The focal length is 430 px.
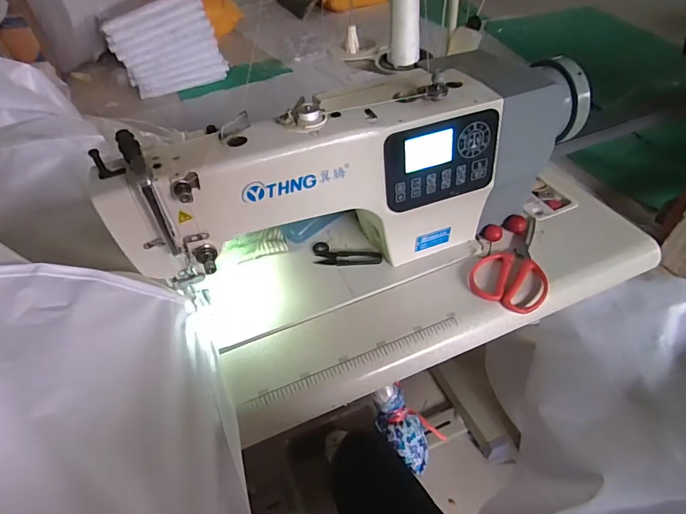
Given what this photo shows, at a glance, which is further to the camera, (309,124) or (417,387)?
(417,387)

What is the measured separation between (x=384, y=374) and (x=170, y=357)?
0.857 feet

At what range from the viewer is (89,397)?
44.0 centimetres

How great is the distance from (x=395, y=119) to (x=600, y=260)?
1.225ft

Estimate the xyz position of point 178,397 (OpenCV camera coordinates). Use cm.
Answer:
(-18.8, 16.1, 48.8)

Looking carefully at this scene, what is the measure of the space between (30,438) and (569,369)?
2.645 ft

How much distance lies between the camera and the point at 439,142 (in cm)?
50.1

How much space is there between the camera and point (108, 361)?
469mm

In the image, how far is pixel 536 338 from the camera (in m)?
0.865

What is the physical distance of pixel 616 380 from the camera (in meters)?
0.726

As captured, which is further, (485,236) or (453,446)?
(453,446)

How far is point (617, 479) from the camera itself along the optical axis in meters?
0.643

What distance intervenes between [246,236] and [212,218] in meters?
0.215

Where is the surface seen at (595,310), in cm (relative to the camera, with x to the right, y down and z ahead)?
(49.2, 10.3, 83.5)

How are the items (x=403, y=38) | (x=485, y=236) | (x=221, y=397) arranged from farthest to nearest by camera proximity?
(x=403, y=38) > (x=485, y=236) > (x=221, y=397)

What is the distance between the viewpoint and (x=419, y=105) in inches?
19.74

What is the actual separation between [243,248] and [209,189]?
9.26 inches

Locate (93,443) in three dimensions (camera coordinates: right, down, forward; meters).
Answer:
(-0.246, 0.184, 0.422)

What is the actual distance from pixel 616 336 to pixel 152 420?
0.784 meters

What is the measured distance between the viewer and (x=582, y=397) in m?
0.750

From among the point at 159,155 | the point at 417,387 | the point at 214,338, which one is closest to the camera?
the point at 159,155

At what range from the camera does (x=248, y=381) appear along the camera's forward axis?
0.510 metres

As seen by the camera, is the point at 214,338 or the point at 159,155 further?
the point at 214,338
